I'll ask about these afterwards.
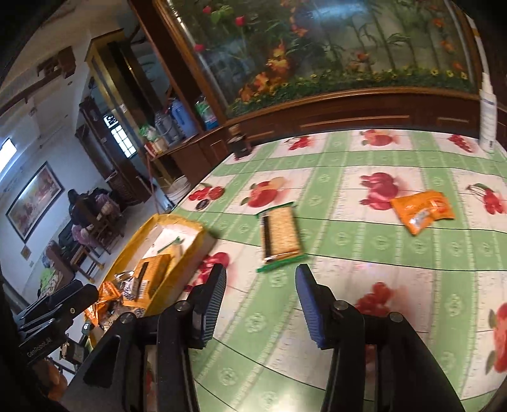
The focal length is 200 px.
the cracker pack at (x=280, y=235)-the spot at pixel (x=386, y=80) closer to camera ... cracker pack at (x=280, y=235)
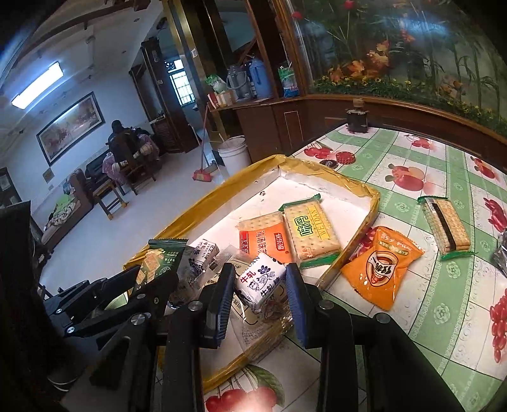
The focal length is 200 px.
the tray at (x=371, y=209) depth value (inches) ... 7
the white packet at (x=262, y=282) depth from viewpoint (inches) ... 4
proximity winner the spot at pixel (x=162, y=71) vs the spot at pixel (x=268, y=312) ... spot at pixel (x=268, y=312)
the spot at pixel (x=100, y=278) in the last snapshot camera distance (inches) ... 55
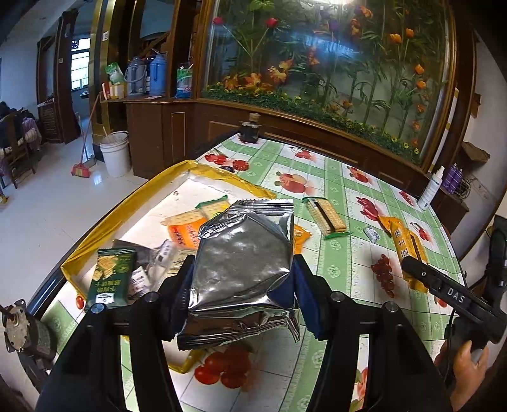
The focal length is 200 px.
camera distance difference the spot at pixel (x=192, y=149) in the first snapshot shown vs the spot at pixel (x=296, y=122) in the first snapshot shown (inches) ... 13
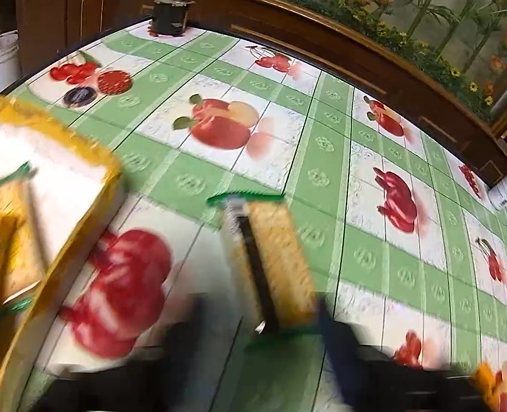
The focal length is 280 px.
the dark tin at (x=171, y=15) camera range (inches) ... 14
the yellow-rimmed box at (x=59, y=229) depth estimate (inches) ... 6
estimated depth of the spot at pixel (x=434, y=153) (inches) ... 16
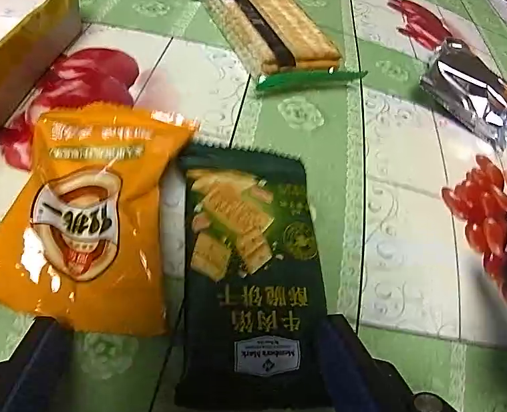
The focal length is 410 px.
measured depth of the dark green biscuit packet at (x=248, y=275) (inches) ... 5
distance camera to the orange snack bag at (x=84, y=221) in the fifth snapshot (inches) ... 5
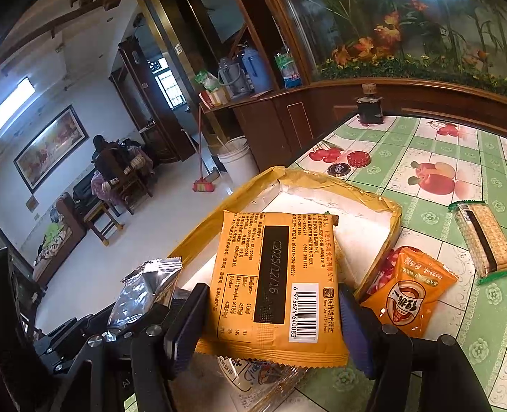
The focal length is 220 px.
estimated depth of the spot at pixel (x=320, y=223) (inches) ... 5
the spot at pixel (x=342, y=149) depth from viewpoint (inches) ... 15
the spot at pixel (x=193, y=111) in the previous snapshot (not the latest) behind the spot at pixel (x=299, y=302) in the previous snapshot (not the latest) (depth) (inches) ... 2
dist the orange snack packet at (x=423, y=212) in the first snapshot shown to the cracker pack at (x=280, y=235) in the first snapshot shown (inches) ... 7
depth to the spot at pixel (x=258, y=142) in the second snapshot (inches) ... 62
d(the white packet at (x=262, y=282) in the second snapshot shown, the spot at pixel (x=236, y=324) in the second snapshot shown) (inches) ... 2
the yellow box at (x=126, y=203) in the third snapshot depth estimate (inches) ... 10
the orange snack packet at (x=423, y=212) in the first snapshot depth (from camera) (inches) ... 7
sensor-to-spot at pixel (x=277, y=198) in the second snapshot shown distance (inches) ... 12
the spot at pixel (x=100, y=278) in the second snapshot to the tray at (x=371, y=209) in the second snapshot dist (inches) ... 85
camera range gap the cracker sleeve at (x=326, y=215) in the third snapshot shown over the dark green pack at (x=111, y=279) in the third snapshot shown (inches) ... 7
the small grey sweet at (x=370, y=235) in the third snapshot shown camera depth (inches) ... 13
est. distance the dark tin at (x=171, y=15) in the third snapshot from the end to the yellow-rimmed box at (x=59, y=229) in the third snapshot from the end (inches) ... 14
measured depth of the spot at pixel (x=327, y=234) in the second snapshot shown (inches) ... 8
